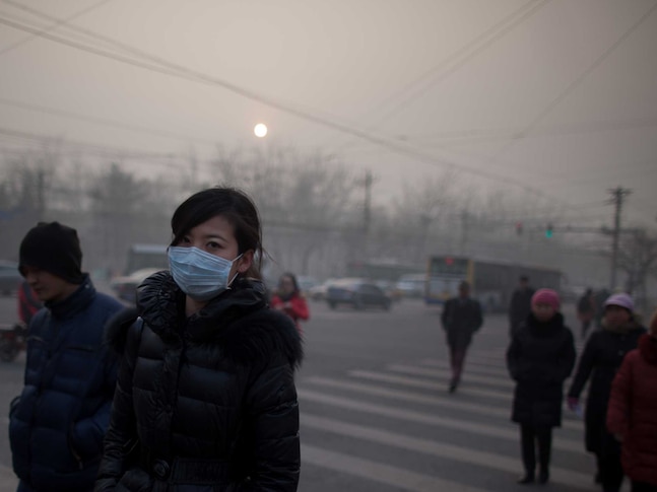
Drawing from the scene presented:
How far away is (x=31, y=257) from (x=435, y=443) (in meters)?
5.32

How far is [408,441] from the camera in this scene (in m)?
6.69

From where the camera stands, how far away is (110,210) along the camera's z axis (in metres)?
39.6

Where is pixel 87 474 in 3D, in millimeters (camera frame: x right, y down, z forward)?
(-1054, 1001, 2447)

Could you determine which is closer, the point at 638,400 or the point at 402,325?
the point at 638,400

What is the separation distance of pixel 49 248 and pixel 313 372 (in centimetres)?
891

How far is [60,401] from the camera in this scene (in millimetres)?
2431

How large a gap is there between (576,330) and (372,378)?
21.1 metres

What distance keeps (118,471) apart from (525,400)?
4.71 metres

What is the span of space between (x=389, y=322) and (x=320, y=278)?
43.1 metres

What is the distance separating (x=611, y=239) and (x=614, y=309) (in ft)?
129

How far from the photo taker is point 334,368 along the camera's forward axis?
1183cm

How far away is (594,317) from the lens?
81.6 ft

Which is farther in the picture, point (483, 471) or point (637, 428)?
point (483, 471)

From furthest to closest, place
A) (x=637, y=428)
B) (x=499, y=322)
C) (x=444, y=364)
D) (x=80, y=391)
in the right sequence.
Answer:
(x=499, y=322)
(x=444, y=364)
(x=637, y=428)
(x=80, y=391)

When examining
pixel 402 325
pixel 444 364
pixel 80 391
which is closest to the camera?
pixel 80 391

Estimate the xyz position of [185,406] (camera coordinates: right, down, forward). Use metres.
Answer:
(-0.43, 0.48, 1.67)

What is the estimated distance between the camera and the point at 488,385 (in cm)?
1094

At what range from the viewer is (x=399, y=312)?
109ft

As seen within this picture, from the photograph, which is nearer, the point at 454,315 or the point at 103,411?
the point at 103,411

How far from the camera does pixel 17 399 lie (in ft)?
8.49

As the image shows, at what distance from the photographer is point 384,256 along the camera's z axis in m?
69.6

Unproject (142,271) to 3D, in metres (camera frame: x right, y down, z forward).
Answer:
(-10.74, 1.47, 32.41)
